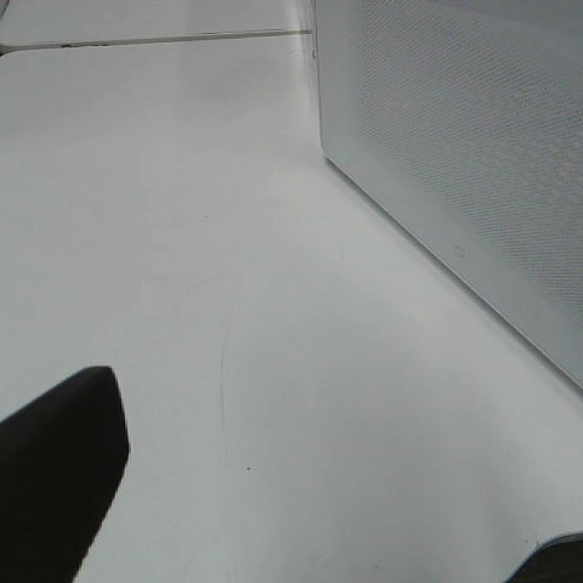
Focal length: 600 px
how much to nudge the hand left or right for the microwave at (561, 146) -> Right 104 mm.
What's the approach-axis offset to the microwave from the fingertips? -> 206 mm.
